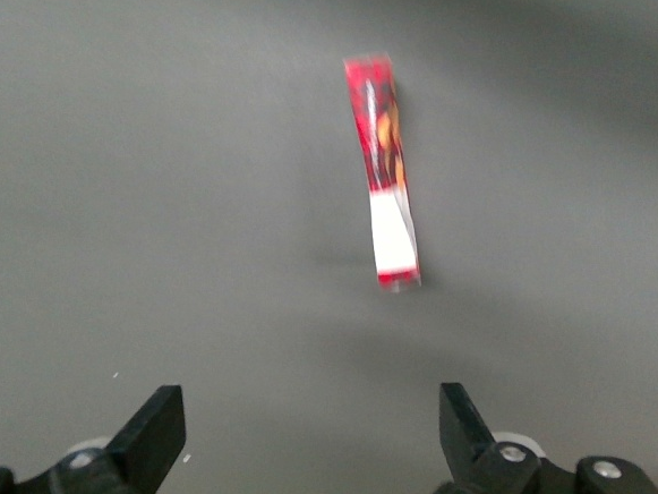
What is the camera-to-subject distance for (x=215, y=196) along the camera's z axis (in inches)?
21.18

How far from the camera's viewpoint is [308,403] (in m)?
0.574

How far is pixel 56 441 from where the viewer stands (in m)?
0.634

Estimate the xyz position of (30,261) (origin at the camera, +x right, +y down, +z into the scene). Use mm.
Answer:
(-394, 19, 586)

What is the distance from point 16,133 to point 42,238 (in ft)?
0.440

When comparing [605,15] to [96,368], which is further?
[96,368]

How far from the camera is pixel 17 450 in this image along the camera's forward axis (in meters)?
0.645

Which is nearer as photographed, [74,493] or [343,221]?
[74,493]

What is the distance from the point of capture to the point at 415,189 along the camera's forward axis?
50.6 cm

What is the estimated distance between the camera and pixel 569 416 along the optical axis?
20.93 inches

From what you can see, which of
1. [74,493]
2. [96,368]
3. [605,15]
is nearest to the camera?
[74,493]

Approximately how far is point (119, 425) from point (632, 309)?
67.9 cm

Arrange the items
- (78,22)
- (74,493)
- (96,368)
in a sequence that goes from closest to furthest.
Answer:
(74,493) → (78,22) → (96,368)

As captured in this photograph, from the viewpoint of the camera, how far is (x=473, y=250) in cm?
51.0

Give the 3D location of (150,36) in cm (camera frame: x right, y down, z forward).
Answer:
(-20.8, -24.4, 51.3)

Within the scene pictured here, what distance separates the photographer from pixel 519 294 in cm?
51.2

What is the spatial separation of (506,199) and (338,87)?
9.06 inches

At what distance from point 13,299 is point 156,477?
60.5cm

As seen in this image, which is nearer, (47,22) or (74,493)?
(74,493)

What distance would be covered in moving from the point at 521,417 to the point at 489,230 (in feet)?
0.792

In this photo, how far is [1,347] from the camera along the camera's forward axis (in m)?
0.616

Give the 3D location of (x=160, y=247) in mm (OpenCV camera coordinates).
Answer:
(-213, 1, 559)

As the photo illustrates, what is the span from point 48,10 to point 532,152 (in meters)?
0.584
